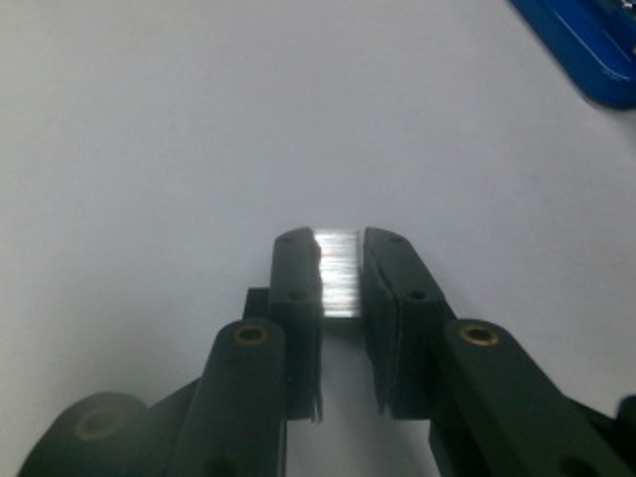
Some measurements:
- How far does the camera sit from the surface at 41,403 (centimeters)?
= 10.0
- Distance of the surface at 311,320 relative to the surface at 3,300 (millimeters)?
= 93
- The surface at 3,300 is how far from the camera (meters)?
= 0.113
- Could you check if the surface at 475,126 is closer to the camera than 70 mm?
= no
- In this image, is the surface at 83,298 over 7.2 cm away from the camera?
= yes
